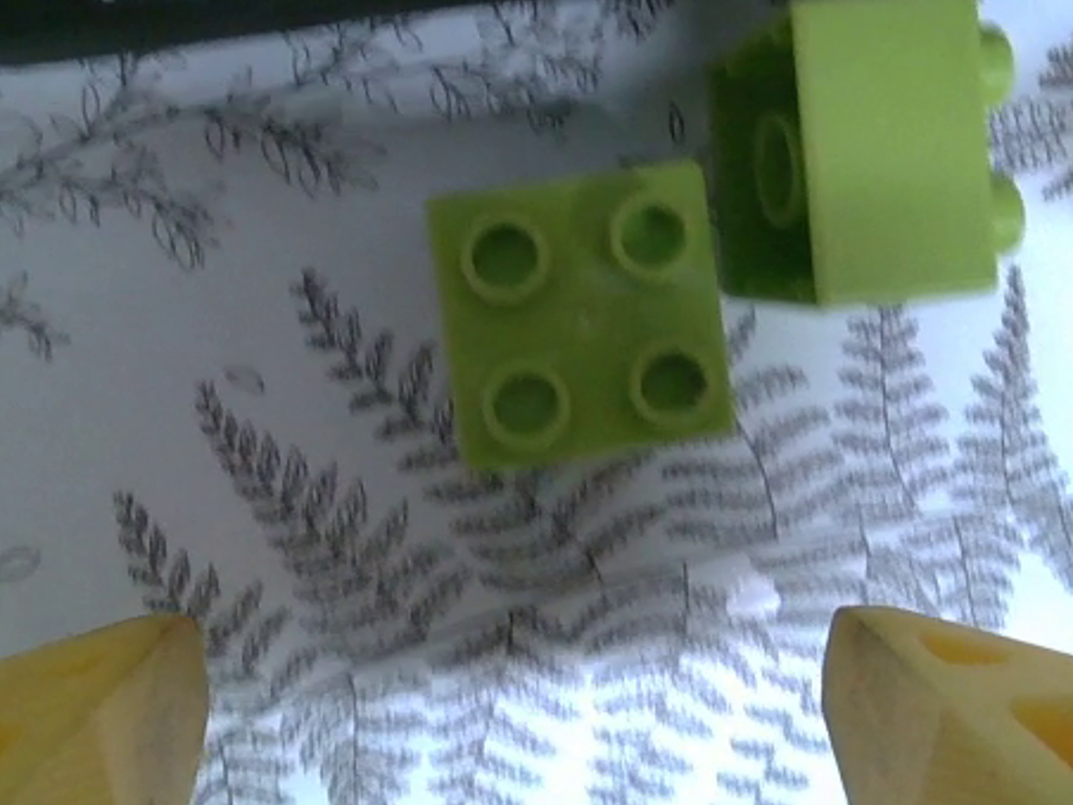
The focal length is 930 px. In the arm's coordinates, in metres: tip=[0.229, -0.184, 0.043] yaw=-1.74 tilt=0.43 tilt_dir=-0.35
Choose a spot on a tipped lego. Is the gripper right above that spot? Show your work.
Tipped lego: at (881, 148)
Spot straight below the gripper: (494, 565)
Error right in the picture ≈ 0.037 m
Error up in the picture ≈ 0.050 m
Picture right, in the arm's axes = (cos(yaw), sin(yaw)) = (cos(-1.74), sin(-1.74)) = (-0.168, -0.986)
Picture up, in the arm's axes = (-sin(yaw), cos(yaw)) = (0.986, -0.168)
Move = error right × picture right + error up × picture up = 0.037 × (-0.168, -0.986) + 0.050 × (0.986, -0.168) = (0.043, -0.045) m
Target = tip + move = (0.229, -0.184) + (0.043, -0.045) = (0.272, -0.229) m
Length of the move = √(0.043² + (-0.045)²) = 0.062 m
Lined up (within 0.02 m)? 0.062 ≥ 0.02, so no
